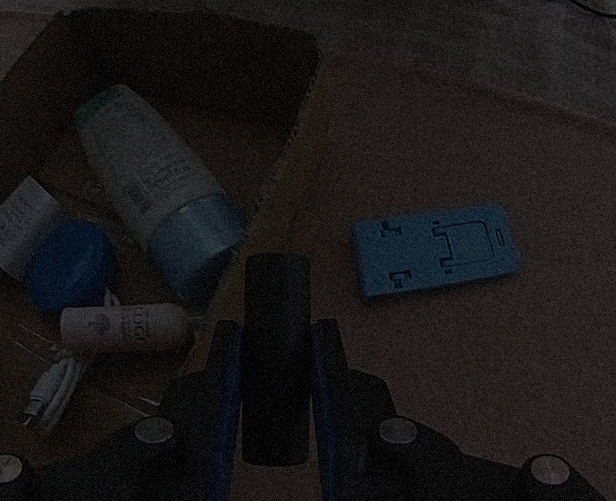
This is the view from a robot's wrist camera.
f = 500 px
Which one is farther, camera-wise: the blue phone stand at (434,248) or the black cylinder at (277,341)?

blue phone stand

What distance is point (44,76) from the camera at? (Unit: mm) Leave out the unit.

241

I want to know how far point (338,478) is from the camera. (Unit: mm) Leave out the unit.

73

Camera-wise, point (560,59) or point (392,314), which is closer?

point (392,314)

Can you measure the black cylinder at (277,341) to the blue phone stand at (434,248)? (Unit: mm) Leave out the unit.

127

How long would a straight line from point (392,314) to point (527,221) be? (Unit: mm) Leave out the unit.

84

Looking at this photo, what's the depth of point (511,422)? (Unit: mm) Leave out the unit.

193

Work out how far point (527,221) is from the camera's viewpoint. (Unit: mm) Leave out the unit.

230

